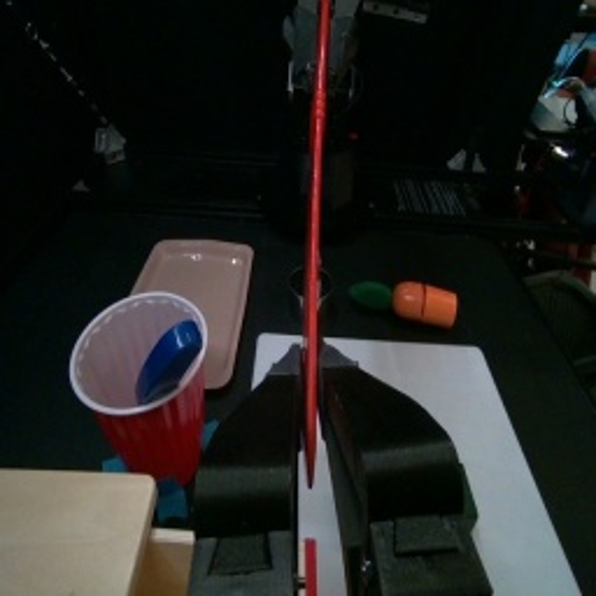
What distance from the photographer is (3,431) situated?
1.115 ft

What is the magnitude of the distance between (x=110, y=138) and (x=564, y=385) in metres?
0.812

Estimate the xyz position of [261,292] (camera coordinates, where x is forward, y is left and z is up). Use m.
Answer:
(0.486, 0.049, 0.012)

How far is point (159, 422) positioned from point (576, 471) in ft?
1.250

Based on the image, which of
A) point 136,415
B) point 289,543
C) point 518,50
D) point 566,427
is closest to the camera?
point 289,543

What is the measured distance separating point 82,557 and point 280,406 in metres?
0.132

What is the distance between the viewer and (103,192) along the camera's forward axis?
2.056ft

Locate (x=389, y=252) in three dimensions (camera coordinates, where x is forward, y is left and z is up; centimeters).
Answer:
(56.0, -14.3, 6.1)

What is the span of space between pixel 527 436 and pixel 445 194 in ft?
1.374

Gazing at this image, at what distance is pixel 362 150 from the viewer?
2.496 feet

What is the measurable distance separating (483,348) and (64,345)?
0.499 meters

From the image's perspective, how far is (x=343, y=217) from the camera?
59.1 centimetres

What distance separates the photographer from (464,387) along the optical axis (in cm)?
40.0

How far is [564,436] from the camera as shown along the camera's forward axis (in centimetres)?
36.7

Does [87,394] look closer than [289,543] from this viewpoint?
No

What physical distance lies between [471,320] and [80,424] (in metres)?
0.464

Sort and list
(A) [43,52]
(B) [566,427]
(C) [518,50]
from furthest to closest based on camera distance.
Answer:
1. (C) [518,50]
2. (A) [43,52]
3. (B) [566,427]

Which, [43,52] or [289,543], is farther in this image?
[43,52]

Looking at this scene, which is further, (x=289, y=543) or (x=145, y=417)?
(x=145, y=417)

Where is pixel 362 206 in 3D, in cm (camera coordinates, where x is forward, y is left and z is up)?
(62.7, -11.1, 12.9)

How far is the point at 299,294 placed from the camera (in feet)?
1.480

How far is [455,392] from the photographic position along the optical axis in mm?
396

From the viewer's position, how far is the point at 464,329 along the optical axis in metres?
0.460
